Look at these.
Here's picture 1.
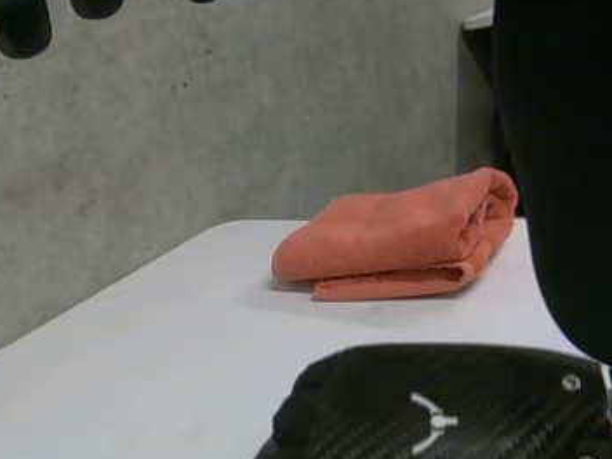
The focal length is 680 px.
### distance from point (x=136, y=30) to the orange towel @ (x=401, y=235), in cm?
roughly 48.7 cm

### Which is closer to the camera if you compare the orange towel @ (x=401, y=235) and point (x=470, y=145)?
I'd say the orange towel @ (x=401, y=235).

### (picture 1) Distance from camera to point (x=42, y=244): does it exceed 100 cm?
no

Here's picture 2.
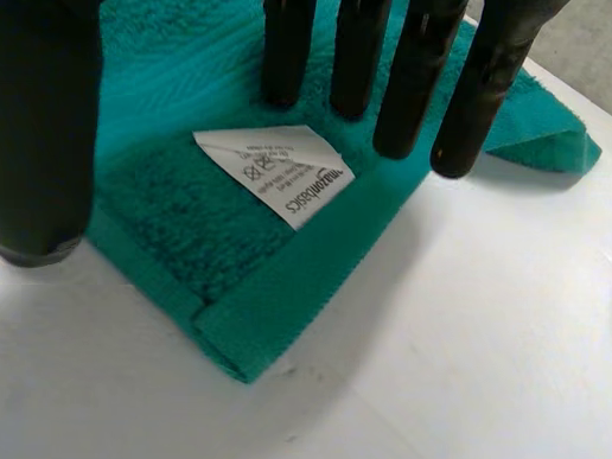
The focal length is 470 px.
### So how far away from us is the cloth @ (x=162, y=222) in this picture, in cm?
Approximately 12.3 cm.

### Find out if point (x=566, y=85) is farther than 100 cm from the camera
no

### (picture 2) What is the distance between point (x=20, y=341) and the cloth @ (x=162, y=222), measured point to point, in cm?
Close to 4.6 cm.

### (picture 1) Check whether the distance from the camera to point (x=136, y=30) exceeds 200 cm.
no

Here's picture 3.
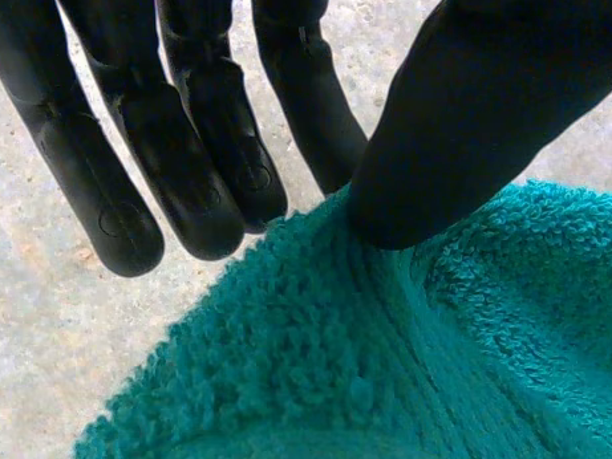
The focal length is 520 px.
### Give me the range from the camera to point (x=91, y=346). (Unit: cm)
The camera is 62.1 cm from point (x=91, y=346).

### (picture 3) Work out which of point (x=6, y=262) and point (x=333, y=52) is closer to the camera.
That's point (x=6, y=262).

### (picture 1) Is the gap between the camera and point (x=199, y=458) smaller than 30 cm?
no

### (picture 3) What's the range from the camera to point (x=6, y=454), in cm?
Approximately 58.1 cm.

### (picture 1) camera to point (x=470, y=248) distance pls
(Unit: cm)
Around 62.9 cm.

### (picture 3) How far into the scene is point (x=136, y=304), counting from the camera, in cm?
The camera is 64.1 cm from point (x=136, y=304).

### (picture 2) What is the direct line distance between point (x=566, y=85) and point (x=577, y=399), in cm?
About 47.6 cm apart.

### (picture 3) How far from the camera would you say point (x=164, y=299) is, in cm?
65.2 cm or so.

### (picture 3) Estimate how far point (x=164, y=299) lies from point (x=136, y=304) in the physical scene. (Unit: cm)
About 3.7 cm.

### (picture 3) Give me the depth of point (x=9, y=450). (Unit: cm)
It's about 58.3 cm away.

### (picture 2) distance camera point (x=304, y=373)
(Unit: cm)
It's roughly 11.4 cm from the lens.

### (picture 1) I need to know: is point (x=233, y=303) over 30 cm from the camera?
yes

